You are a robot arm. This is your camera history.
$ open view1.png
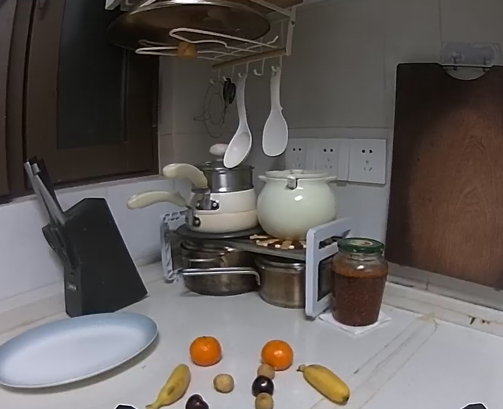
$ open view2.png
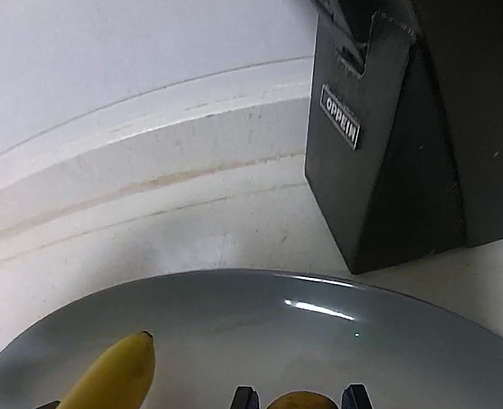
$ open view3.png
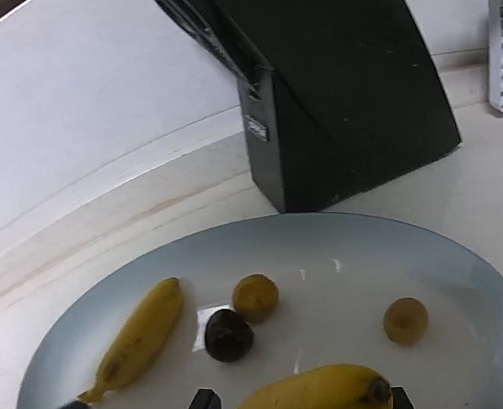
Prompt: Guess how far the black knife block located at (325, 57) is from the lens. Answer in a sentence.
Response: It's about 0.223m away.

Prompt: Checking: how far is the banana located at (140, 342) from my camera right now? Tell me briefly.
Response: Depth: 0.204m.

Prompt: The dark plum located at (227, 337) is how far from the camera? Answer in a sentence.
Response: It's roughly 0.188m from the lens.

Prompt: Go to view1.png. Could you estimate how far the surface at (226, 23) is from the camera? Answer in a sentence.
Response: I'd say 0.633m.

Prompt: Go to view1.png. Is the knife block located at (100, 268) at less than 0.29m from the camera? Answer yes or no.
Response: no

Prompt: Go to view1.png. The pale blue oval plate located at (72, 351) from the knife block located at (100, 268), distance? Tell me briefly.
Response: ~0.183m

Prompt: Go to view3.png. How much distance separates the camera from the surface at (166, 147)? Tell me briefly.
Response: Around 0.349m.

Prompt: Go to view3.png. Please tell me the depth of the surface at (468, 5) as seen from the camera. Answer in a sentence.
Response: The surface at (468, 5) sits about 0.319m away.

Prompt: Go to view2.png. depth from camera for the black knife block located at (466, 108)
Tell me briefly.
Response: 0.110m or so.

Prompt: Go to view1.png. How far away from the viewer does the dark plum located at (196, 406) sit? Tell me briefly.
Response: 0.393m.

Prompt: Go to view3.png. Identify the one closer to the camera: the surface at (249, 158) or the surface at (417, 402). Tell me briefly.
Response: The surface at (417, 402).

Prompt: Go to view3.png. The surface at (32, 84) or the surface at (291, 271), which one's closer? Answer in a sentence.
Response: That's the surface at (291, 271).

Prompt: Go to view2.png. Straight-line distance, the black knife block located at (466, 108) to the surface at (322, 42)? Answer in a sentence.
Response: That's roughly 0.076m.

